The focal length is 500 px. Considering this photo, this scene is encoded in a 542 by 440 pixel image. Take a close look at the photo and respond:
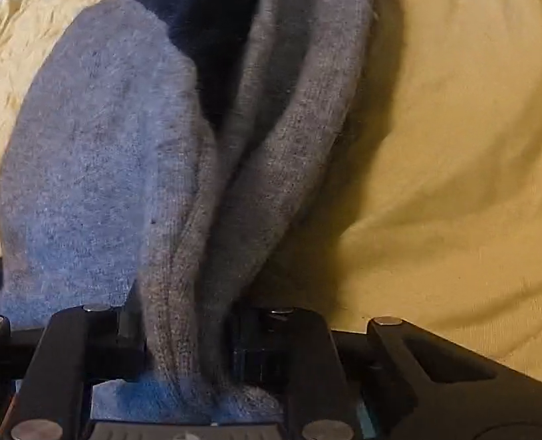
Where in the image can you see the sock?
[110, 125]

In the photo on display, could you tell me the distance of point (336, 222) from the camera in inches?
5.78

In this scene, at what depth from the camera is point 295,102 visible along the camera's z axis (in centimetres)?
14.3

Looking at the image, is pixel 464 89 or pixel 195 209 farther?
pixel 464 89

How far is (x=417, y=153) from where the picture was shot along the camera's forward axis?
141 millimetres

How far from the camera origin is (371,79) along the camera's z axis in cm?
16.5

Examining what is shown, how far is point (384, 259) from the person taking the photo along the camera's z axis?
134 mm

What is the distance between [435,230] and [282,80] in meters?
0.067

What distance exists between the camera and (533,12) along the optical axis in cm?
13.0

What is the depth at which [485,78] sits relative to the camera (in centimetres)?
13.5

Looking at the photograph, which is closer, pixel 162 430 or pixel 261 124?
pixel 162 430

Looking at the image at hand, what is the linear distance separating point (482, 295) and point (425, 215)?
2.9 cm

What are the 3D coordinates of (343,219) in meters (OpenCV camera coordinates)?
(0.021, 0.000, 0.146)

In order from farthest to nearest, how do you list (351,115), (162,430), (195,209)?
(351,115) → (195,209) → (162,430)

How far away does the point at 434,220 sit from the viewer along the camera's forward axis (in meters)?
0.129

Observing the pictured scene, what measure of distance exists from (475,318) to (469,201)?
1.23 inches

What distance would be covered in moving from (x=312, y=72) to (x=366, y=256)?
0.058m

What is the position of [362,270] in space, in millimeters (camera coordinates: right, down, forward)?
(26, 14, 136)
